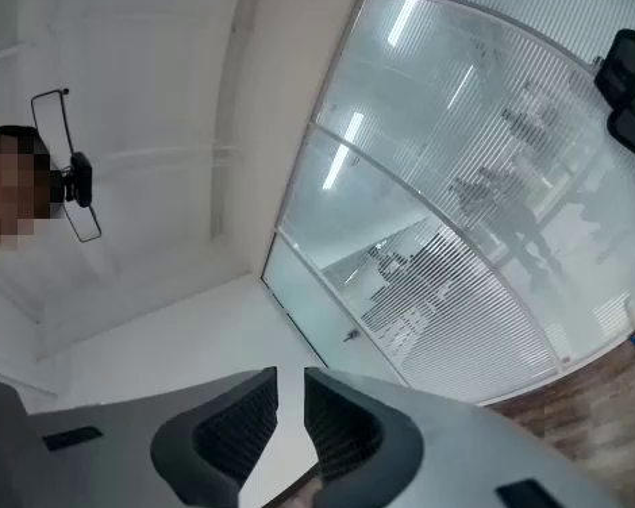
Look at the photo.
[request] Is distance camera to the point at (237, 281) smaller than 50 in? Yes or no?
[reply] No
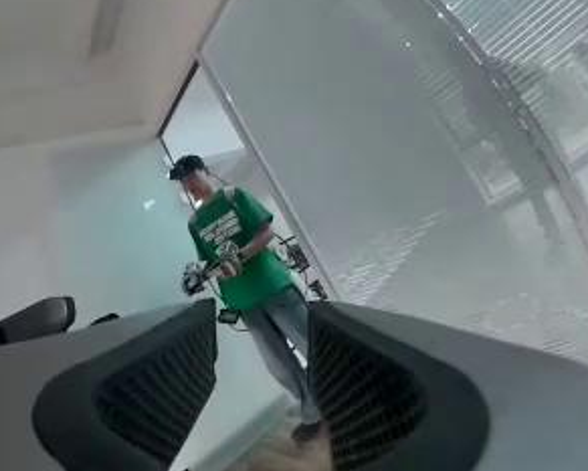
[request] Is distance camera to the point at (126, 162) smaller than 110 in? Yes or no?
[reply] Yes
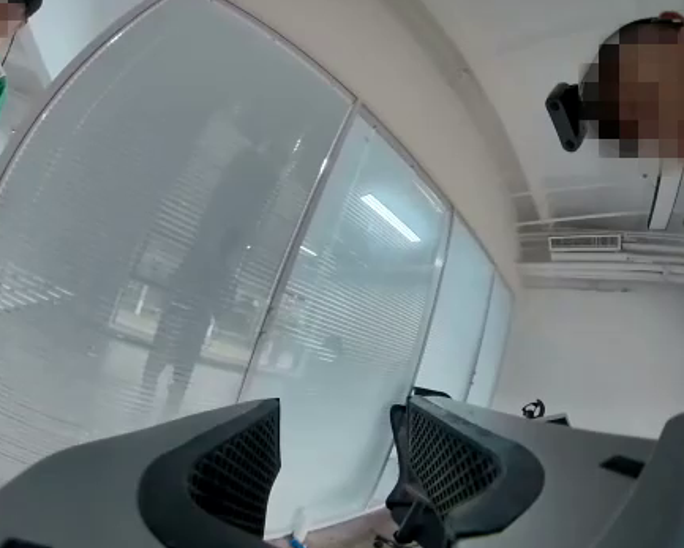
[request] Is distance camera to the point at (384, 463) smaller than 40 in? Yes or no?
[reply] No
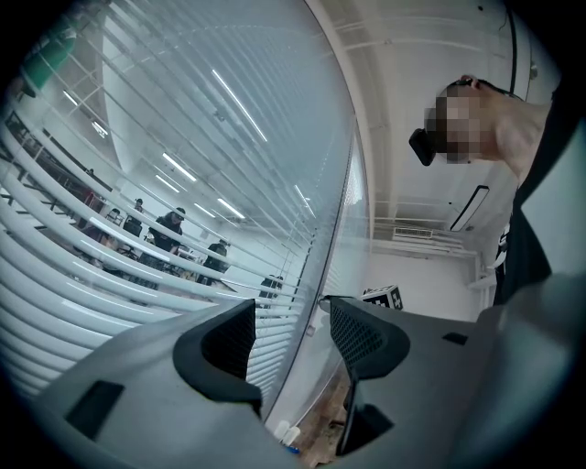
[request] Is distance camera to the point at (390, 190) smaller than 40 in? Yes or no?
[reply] No
